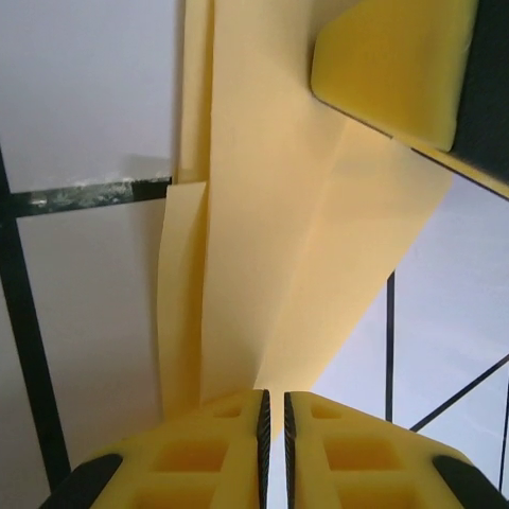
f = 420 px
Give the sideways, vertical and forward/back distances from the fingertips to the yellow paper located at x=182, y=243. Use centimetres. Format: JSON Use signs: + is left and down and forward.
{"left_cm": 2.0, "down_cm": -3.7, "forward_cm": 0.9}
